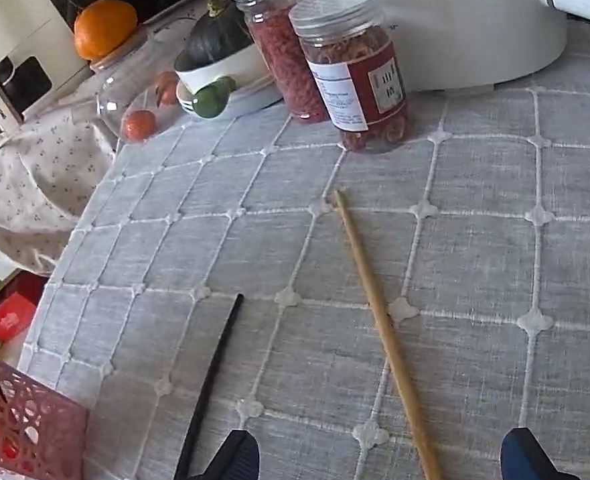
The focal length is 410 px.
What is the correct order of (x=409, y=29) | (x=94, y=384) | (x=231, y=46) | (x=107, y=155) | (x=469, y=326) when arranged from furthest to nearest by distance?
1. (x=107, y=155)
2. (x=231, y=46)
3. (x=94, y=384)
4. (x=409, y=29)
5. (x=469, y=326)

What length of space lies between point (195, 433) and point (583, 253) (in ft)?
0.808

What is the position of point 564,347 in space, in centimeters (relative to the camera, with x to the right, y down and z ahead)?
(12.8, 4.7, 16.1)

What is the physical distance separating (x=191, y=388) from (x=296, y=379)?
2.91 inches

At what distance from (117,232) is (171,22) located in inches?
11.83

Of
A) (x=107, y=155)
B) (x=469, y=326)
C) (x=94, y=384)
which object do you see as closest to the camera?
(x=469, y=326)

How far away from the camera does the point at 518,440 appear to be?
0.281 ft

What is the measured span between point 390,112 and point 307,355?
0.565 ft

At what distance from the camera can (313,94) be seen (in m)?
0.336

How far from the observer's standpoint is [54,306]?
377 mm

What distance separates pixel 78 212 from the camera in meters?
0.671

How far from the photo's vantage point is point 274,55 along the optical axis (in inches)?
12.27

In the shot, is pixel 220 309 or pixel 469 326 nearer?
pixel 469 326

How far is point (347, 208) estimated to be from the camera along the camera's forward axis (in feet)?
0.904

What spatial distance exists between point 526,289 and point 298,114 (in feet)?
0.818

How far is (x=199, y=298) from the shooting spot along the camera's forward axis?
28.4 centimetres

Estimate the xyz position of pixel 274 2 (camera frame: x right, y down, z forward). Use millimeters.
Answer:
(-24, -181, 278)

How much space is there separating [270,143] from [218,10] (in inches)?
6.58

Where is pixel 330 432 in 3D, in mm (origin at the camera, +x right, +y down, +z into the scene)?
(15, 95, 188)

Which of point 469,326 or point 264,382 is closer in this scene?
point 469,326

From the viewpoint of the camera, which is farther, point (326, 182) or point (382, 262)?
point (326, 182)

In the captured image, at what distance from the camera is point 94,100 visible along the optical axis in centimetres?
56.2

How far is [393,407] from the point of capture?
182 millimetres
